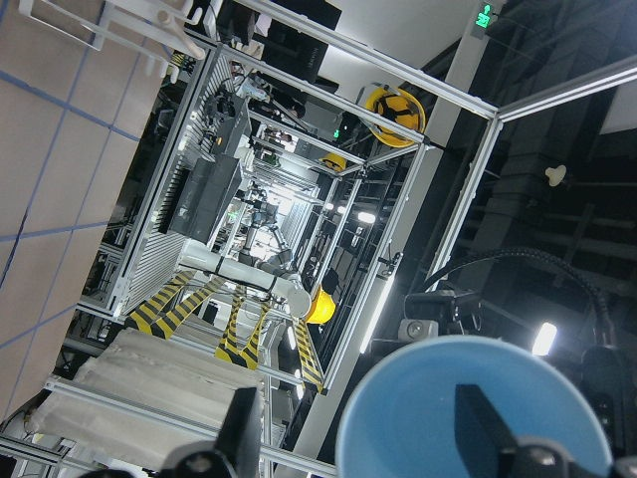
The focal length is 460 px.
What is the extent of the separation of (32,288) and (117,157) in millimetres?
369

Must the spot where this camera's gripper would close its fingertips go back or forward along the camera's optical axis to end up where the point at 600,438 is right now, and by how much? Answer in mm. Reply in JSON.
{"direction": "back", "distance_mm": 20}

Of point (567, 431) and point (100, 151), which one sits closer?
point (567, 431)

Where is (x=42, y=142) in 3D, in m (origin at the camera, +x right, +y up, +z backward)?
(-0.451, 0.159, -0.745)

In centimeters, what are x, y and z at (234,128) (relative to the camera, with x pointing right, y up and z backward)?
(-41.9, 54.0, -222.7)

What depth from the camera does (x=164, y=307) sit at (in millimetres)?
2246

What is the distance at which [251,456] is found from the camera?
0.444 ft

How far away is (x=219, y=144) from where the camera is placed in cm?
220.3

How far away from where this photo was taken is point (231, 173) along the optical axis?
2.049m

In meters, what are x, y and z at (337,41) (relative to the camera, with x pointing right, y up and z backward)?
(0.046, 0.554, -1.283)

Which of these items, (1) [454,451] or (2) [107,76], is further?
(2) [107,76]

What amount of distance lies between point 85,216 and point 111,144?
0.178 m

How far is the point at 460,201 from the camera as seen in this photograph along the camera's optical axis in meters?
1.339

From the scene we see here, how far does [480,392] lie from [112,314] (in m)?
1.910

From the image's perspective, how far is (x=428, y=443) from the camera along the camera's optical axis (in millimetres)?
204

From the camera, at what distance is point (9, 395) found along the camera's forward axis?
1.042 meters

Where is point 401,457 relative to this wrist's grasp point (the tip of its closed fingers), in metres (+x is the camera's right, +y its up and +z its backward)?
(0.023, -0.038, -0.043)

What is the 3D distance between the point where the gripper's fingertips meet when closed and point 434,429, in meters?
0.062

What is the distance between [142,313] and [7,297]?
122.3 centimetres

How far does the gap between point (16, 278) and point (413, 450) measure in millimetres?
883

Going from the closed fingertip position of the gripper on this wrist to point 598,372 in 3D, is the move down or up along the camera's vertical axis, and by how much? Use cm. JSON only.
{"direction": "down", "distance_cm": 2.5}

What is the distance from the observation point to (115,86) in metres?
0.948

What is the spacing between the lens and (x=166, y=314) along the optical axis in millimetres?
2147

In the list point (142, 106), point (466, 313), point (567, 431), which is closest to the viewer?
point (567, 431)

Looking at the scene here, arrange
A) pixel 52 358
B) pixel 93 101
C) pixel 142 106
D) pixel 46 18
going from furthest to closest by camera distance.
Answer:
pixel 52 358
pixel 142 106
pixel 93 101
pixel 46 18

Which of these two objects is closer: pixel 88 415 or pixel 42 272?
pixel 42 272

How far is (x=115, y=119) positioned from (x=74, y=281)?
0.436 metres
